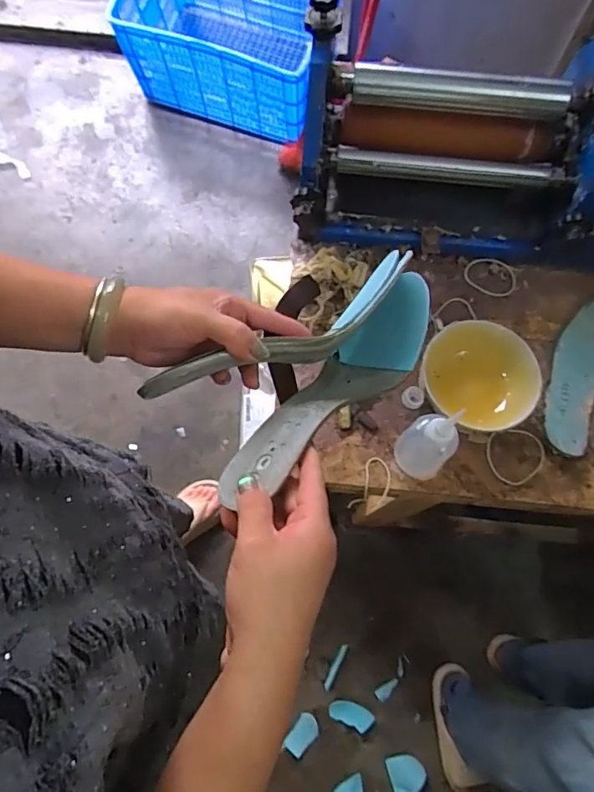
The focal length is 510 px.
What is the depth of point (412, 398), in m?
0.682
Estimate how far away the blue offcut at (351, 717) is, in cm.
117.9
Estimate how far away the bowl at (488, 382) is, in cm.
66.2
